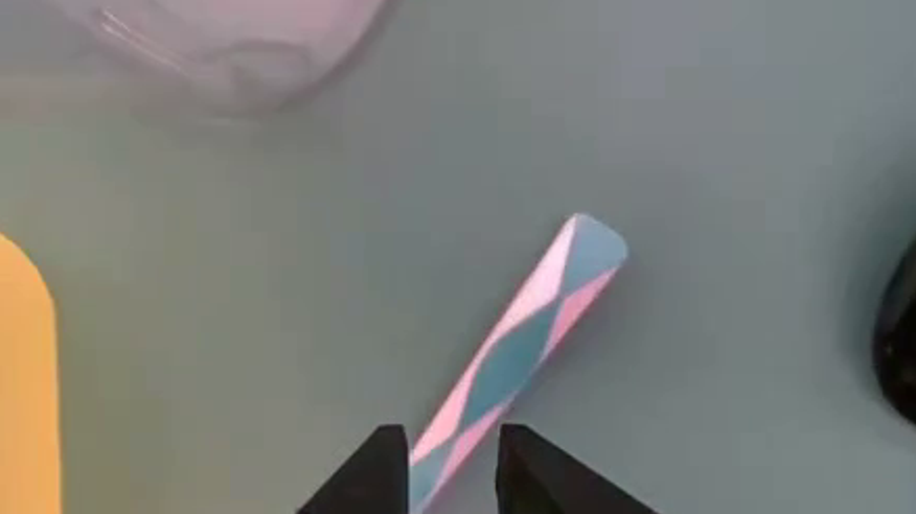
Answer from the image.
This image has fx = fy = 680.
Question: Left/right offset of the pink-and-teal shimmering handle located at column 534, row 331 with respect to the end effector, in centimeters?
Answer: right by 1.4 cm

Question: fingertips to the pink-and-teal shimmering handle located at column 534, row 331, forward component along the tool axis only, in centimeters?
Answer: roughly 1.7 cm

